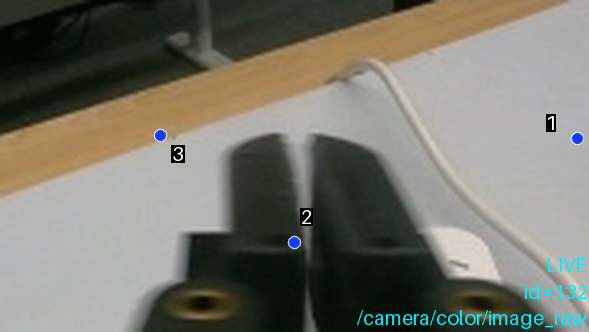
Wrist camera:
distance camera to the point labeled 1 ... 426 mm
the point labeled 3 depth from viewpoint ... 468 mm
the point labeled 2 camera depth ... 83 mm
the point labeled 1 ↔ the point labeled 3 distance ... 257 mm
